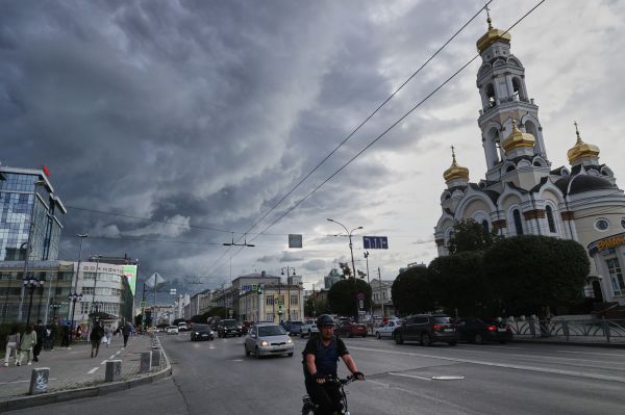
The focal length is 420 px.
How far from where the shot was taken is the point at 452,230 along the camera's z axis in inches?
2306

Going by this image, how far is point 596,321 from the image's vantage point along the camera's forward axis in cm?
2062

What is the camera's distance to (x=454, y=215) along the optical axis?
57312 millimetres

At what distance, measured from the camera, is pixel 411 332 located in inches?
907

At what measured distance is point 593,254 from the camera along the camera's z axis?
123 ft

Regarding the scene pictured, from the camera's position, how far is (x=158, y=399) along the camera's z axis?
9258 millimetres

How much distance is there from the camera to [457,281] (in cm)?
3259

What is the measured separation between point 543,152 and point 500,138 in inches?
244

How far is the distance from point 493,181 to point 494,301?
99.7ft

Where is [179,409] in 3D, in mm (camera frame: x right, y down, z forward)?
(-2584, 3932, 8102)

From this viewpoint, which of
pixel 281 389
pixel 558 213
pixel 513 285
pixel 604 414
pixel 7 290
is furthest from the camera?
pixel 7 290

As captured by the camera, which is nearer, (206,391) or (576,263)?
(206,391)

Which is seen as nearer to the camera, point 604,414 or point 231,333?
point 604,414

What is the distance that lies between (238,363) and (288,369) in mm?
3641

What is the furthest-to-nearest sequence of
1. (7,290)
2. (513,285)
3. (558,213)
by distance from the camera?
(7,290), (558,213), (513,285)

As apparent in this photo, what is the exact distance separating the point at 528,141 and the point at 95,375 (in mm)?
55321

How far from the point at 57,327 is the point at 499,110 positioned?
58476mm

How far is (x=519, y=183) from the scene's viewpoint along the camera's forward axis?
52.2m

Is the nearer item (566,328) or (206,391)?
(206,391)

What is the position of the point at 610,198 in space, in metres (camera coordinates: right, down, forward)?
(33.66, -1.06, 46.97)

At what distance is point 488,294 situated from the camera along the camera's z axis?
1236 inches

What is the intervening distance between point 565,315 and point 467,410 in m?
36.9

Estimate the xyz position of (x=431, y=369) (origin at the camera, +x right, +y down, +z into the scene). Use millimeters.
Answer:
(3444, 4692, 12023)
